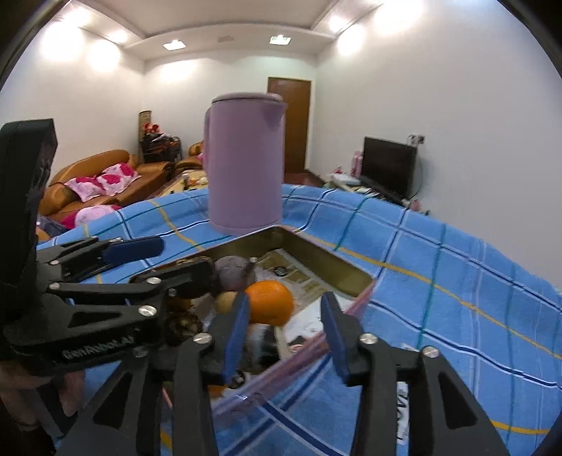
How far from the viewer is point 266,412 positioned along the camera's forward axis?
121 mm

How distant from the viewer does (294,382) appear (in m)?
0.145

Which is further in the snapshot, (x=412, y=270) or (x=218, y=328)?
(x=412, y=270)

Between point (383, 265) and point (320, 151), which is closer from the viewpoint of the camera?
point (383, 265)

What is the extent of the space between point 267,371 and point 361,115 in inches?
109.46

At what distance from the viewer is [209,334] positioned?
0.079 meters

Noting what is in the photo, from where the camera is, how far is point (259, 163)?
0.308m

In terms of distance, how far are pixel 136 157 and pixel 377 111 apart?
3.650 m

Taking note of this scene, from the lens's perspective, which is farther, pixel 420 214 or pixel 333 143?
pixel 333 143

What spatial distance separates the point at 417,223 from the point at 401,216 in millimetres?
32

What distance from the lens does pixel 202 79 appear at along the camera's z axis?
121.33 inches

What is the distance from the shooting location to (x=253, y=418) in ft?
0.377

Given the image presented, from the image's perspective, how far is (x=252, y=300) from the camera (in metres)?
0.169

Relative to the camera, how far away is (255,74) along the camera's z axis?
3.240m

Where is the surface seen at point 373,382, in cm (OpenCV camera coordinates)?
(2.8, 4.4, 5.2)

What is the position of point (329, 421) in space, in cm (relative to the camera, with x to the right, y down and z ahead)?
(3.3, 13.0, 11.3)

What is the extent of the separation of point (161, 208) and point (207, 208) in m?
0.097
